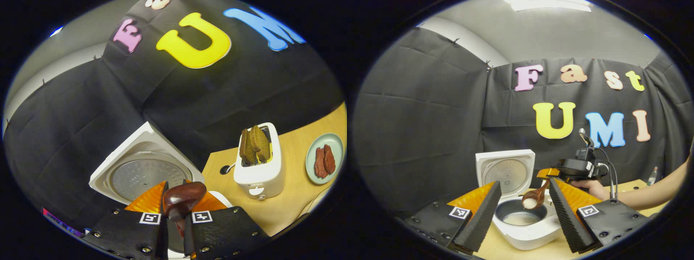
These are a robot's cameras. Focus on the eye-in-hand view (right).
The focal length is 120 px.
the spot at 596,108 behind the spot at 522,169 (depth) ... 30 centimeters
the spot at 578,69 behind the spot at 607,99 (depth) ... 12 centimeters
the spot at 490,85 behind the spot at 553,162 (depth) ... 26 centimeters
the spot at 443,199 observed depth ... 58 centimeters
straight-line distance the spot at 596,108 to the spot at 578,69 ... 47 centimeters
